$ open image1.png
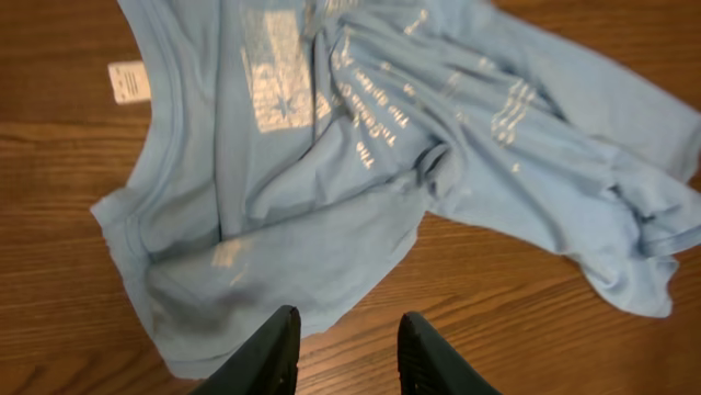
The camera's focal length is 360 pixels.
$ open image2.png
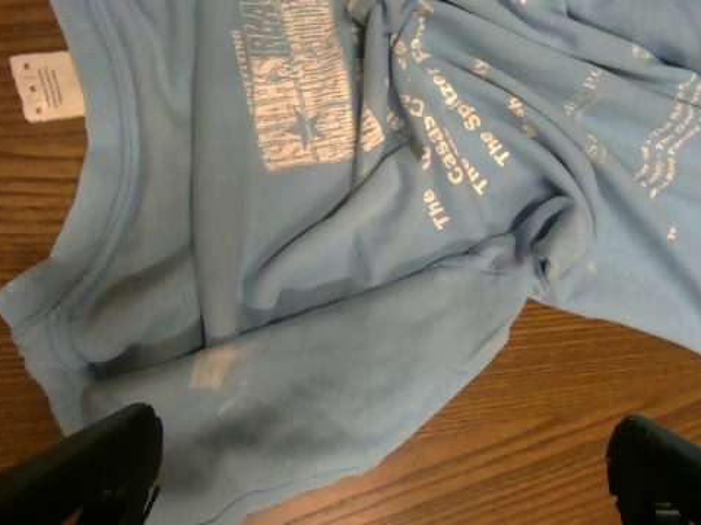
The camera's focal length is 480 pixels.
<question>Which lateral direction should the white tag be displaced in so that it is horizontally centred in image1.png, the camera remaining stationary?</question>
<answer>right</answer>
